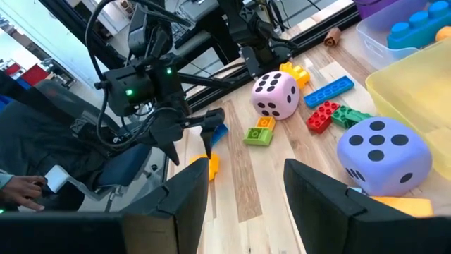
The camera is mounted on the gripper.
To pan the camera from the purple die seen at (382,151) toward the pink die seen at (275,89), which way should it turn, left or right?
left
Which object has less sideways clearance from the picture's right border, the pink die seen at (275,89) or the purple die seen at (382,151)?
the purple die
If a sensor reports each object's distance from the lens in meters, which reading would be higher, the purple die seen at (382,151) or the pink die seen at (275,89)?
the pink die
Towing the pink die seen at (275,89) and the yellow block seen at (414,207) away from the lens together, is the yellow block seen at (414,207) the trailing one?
yes
